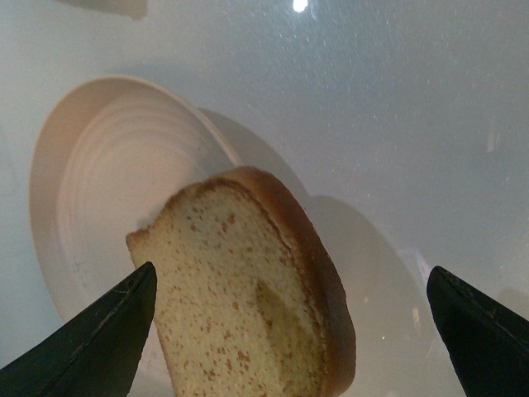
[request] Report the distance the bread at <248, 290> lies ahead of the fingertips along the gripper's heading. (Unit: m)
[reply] Around 0.023 m.
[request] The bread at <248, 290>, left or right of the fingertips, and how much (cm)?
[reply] Left 1.5 cm.
